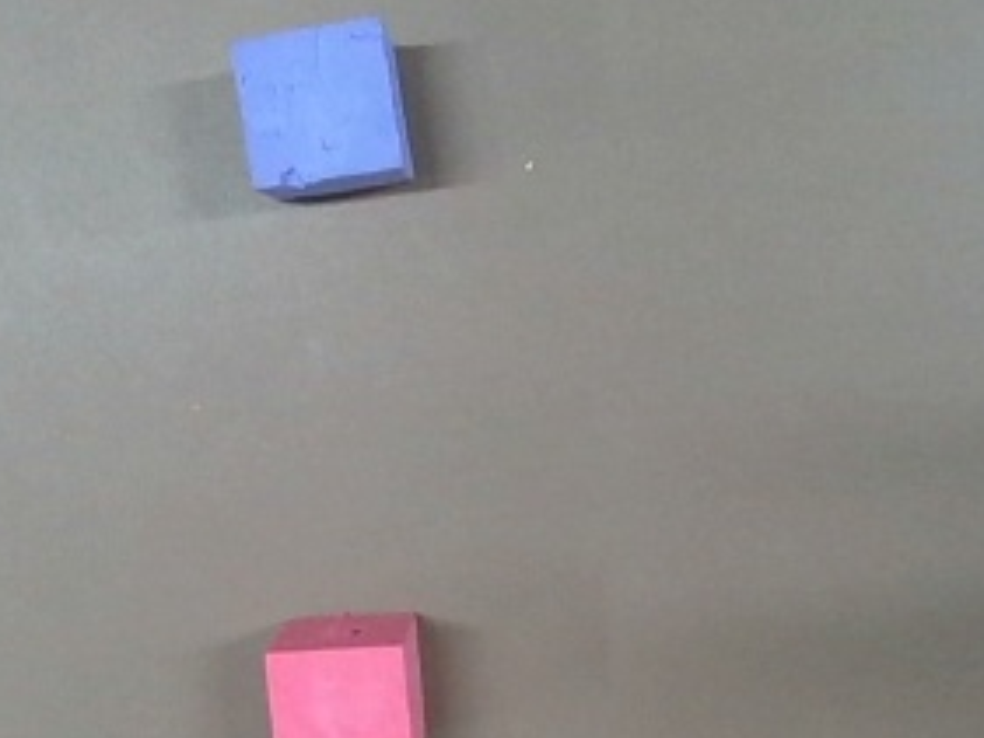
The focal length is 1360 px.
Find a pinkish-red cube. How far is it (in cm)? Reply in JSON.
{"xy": [344, 708], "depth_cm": 57.2}
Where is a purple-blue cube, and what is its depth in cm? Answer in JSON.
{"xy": [323, 110], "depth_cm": 53.2}
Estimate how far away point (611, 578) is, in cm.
61.8
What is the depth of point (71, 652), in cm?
63.8
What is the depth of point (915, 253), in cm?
58.6
